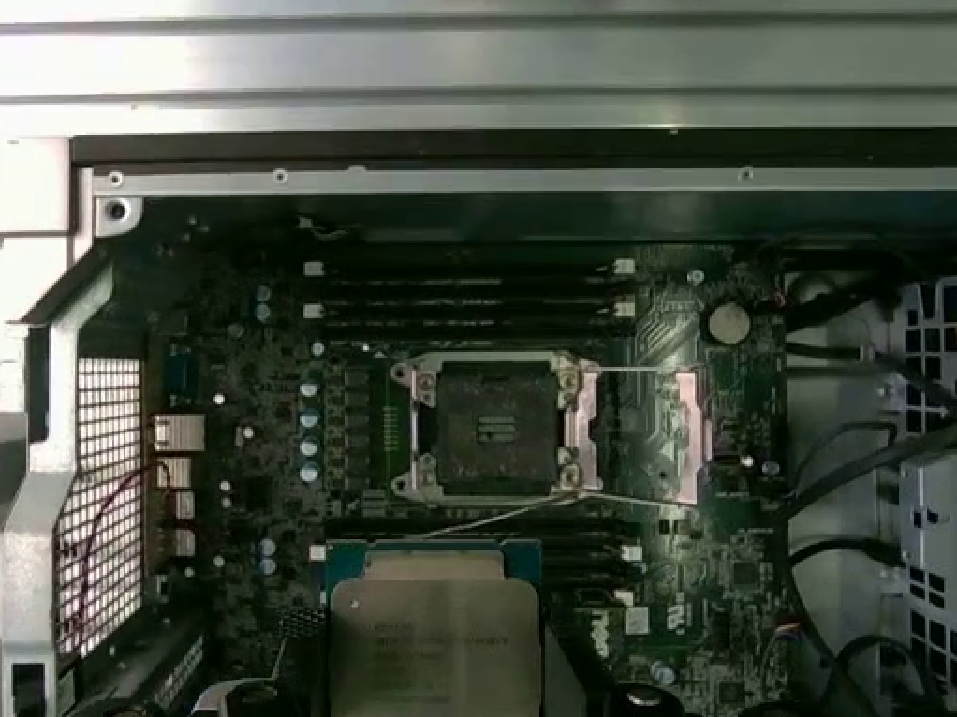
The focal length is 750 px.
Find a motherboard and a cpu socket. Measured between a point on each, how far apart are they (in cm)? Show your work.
Motherboard: pixel (577, 397), depth ≈ 35.8 cm
Cpu socket: pixel (499, 420), depth ≈ 36.4 cm
Offset across the image ≈ 3.9 cm
Depth offset = 36.4 - 35.8 = 0.6 cm
Straight-line distance = √(offset across the image² + depth offset²) = √(3.9² + 0.6²) = 3.9 cm
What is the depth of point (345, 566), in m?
0.155
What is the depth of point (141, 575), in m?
0.331
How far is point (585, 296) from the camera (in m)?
0.362
